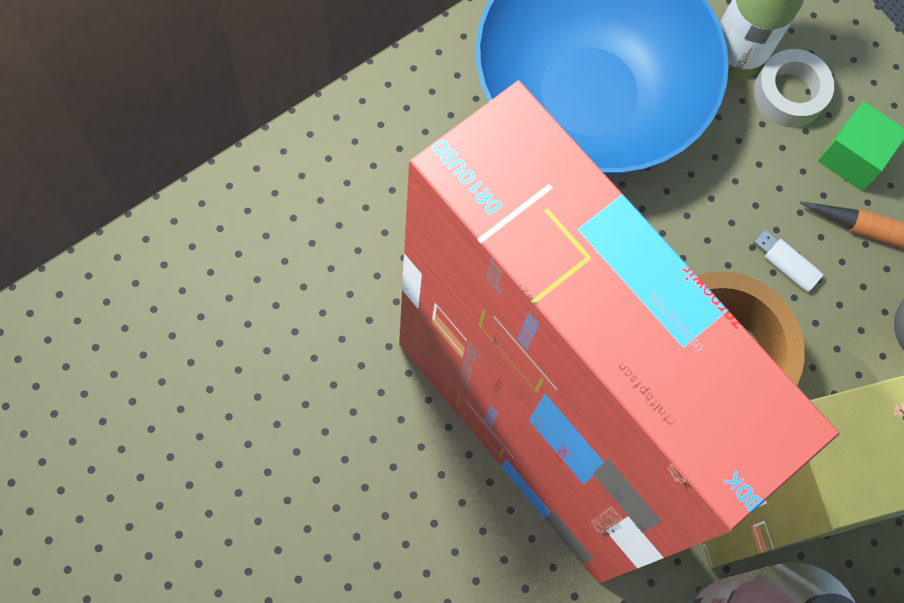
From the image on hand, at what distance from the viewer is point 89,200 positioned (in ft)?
3.85

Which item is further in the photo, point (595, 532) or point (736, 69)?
point (736, 69)

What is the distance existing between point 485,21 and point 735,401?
1.328 ft

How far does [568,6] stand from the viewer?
863 millimetres

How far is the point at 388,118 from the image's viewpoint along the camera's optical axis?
0.85 m

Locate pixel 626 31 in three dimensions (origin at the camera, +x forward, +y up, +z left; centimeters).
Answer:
(86.8, 19.2, -12.4)

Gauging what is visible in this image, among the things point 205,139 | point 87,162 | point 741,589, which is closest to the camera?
point 741,589

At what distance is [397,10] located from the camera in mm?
1257

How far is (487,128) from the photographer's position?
51.9 cm

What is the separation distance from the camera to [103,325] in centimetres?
79.7

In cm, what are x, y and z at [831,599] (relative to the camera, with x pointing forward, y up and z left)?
(59.8, -14.5, -18.5)

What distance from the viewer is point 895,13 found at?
1.33 m

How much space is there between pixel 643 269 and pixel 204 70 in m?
0.70

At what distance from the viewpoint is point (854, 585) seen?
775mm

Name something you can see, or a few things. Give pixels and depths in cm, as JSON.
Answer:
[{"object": "box", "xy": [588, 346], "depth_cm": 49.4}]

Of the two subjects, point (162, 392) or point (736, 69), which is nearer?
point (162, 392)

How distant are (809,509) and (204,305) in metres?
0.41

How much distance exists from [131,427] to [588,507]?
305mm
